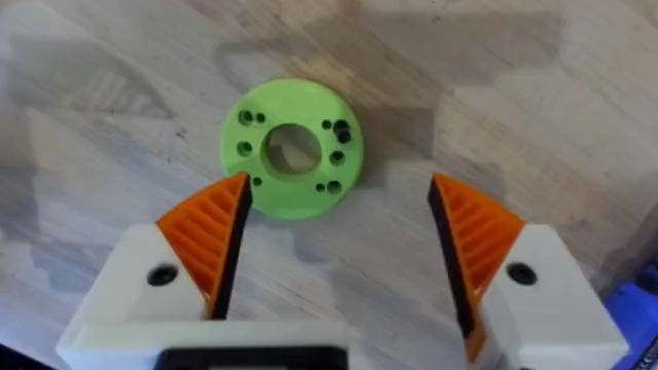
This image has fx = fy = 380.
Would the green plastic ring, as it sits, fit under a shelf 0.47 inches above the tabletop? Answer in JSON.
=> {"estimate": false}
